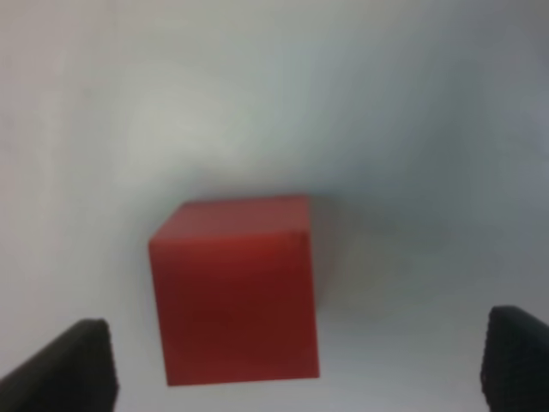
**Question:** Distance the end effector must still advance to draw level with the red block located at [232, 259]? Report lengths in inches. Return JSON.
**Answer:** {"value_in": 0.6}

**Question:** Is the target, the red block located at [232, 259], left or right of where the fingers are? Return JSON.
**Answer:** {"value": "left"}

